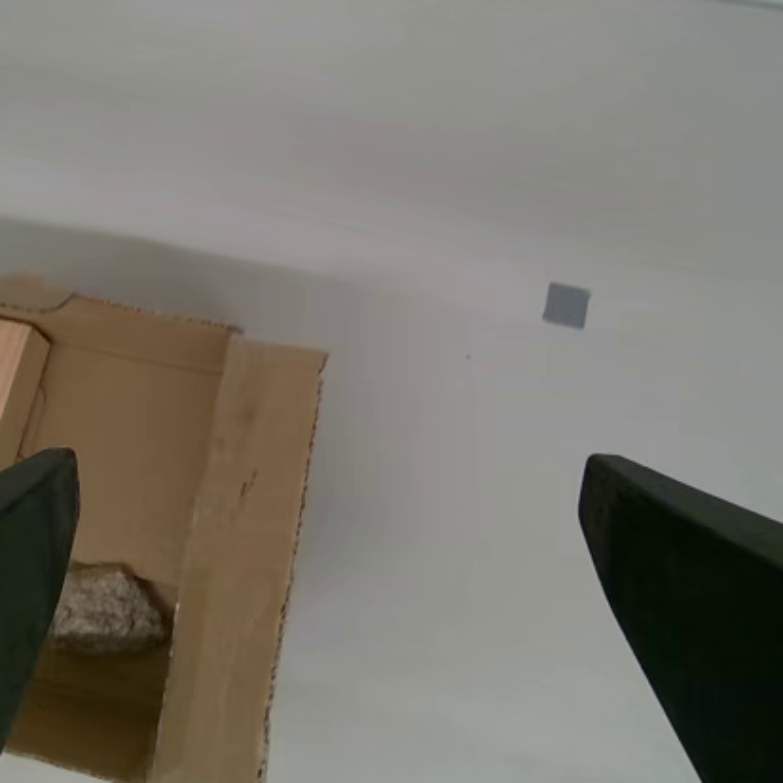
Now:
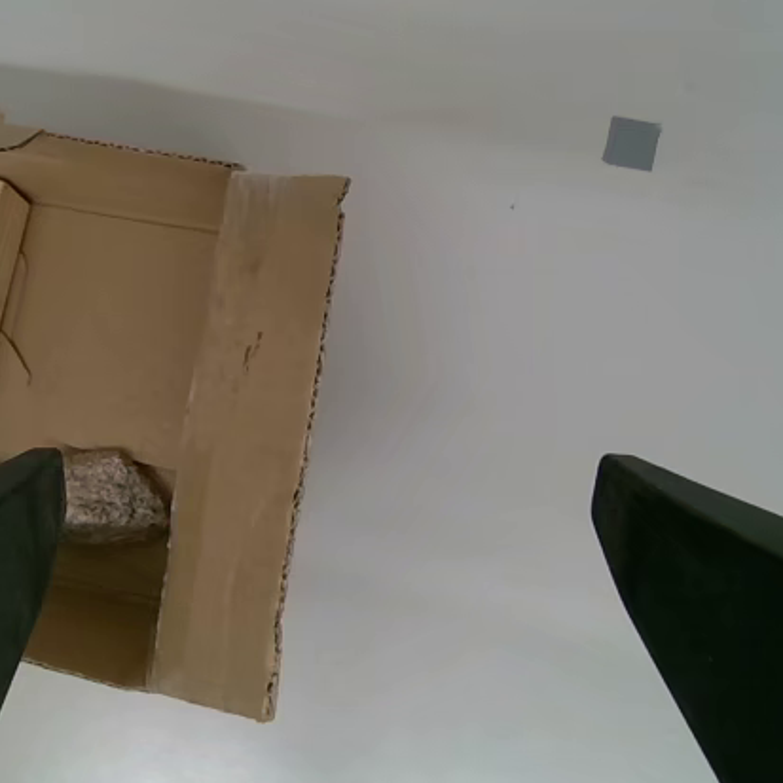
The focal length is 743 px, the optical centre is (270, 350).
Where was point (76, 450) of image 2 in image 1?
[83, 565]
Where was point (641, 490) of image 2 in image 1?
on the gripper
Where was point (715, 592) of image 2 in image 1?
on the gripper
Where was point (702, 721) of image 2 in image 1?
on the gripper
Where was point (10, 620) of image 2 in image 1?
on the gripper
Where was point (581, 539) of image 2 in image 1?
[532, 653]
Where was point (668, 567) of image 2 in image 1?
on the gripper
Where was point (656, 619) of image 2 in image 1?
on the gripper
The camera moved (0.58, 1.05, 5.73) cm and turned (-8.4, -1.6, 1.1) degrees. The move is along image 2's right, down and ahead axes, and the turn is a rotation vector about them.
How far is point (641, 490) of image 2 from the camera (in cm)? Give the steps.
In image 1: it moves with the camera, so can't triangulate
Estimated depth ≈ 9.5 cm
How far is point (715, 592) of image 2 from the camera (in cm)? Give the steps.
In image 1: it moves with the camera, so can't triangulate
Estimated depth ≈ 8.2 cm
